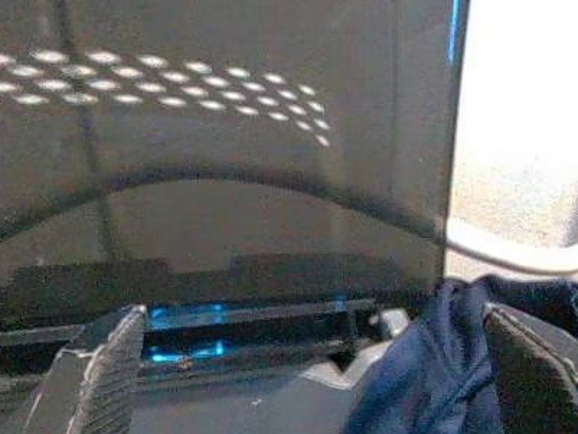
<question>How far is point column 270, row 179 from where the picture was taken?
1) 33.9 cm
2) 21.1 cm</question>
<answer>1) 33.9 cm</answer>
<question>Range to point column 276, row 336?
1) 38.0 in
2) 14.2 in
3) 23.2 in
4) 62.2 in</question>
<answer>2) 14.2 in</answer>
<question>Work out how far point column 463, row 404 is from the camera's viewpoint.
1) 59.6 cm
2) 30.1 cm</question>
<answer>2) 30.1 cm</answer>
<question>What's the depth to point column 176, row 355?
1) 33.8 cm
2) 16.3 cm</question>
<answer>1) 33.8 cm</answer>
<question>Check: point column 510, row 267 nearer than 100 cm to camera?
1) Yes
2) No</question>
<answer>1) Yes</answer>
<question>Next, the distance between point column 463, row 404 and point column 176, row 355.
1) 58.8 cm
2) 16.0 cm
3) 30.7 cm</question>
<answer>2) 16.0 cm</answer>
